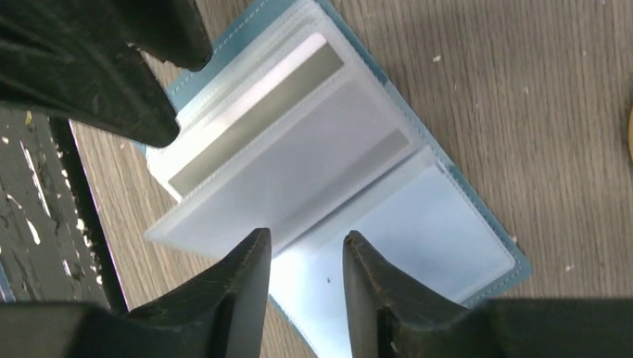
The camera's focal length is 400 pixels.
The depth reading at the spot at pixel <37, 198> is 0.203 m.
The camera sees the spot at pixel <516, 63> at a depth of 0.157 m.
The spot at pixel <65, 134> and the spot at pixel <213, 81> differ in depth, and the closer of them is the spot at pixel <213, 81>.
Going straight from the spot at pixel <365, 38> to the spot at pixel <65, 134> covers 0.151 m.
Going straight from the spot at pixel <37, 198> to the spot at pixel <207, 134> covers 0.114 m.
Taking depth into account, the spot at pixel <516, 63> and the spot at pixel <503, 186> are 0.049 m apart.
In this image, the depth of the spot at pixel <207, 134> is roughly 0.157 m.
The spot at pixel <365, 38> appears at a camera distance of 0.163 m.
